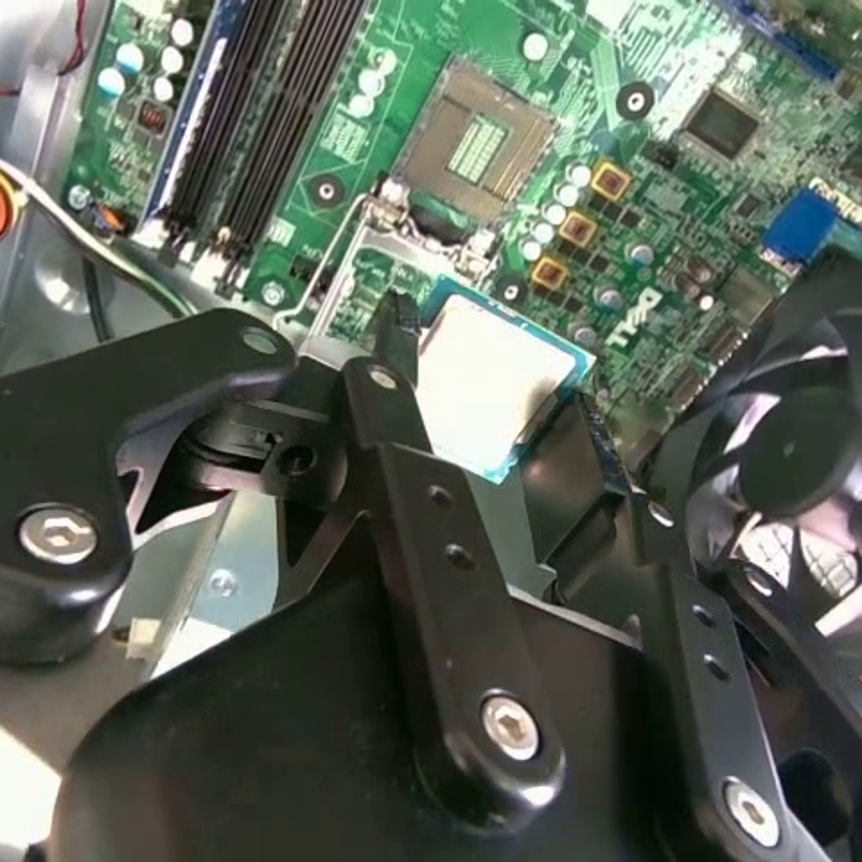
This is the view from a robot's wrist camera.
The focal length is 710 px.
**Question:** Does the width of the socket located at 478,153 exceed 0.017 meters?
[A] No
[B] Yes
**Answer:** B

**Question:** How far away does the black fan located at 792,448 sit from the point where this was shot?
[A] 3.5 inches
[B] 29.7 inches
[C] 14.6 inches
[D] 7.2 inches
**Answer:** D

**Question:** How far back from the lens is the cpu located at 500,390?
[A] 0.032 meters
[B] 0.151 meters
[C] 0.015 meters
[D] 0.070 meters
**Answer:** B

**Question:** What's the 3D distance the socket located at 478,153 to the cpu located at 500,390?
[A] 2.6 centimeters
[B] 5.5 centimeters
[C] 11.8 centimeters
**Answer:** C

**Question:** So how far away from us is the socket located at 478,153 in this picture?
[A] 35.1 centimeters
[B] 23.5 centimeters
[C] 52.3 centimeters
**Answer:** B

